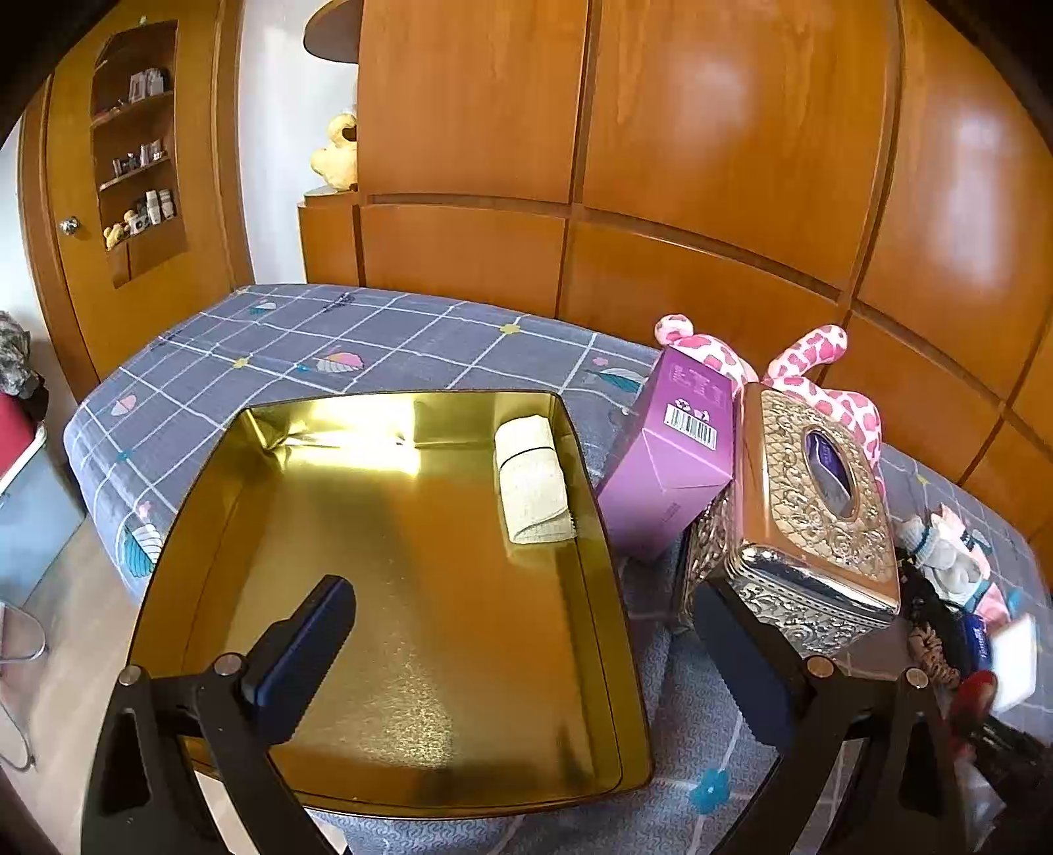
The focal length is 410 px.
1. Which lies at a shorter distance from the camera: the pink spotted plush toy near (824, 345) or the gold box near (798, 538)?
the gold box
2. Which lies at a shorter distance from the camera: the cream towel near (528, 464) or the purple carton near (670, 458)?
the purple carton
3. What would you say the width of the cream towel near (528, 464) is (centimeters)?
roughly 4.6 centimeters
